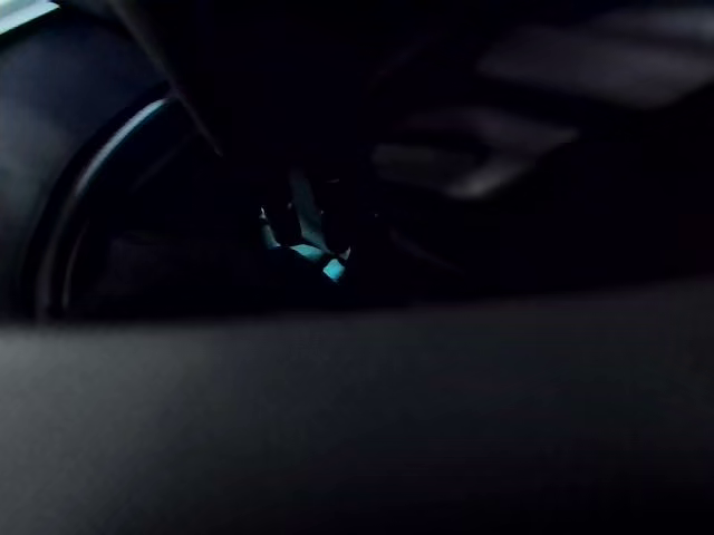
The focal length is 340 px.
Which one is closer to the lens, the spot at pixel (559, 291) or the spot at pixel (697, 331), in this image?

the spot at pixel (697, 331)

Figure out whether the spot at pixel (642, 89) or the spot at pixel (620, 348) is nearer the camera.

the spot at pixel (620, 348)

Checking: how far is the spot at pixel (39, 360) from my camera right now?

5.8 cm

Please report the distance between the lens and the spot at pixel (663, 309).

6.7 cm

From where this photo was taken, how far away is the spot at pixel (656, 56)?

10.4 cm

